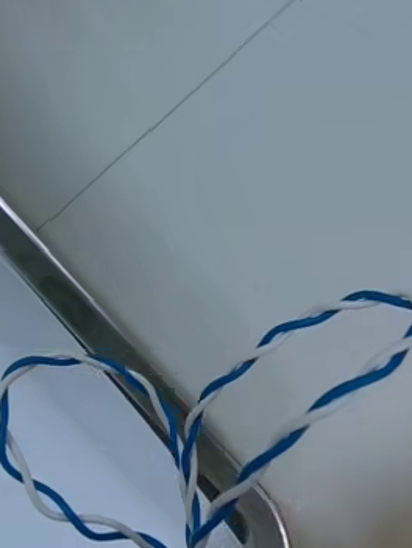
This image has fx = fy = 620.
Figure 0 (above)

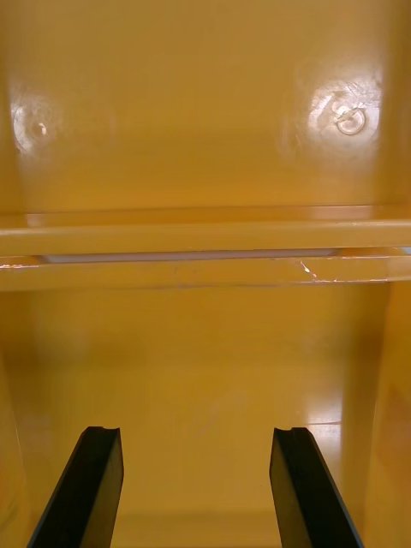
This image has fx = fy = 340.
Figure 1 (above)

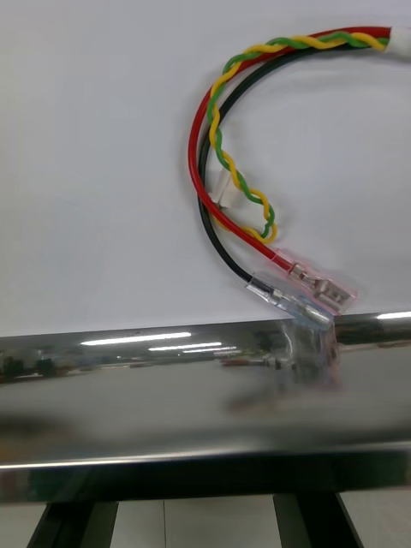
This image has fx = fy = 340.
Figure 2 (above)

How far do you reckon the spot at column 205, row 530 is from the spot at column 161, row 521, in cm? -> 1.4cm
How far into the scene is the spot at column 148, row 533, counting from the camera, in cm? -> 11.0cm
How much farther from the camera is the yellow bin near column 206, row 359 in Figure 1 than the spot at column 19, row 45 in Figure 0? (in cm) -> 3.8cm
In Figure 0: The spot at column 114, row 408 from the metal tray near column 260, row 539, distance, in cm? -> 7.3cm
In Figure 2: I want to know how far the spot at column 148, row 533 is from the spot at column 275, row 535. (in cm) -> 4.2cm
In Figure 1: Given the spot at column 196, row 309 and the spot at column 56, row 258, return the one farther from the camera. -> The spot at column 196, row 309
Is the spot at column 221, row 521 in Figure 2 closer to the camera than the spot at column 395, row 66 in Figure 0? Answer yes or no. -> Yes
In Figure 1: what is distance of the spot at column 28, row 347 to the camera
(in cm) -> 26.5cm
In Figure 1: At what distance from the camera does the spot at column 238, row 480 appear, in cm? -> 29.7cm
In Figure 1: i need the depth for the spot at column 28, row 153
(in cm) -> 23.0cm
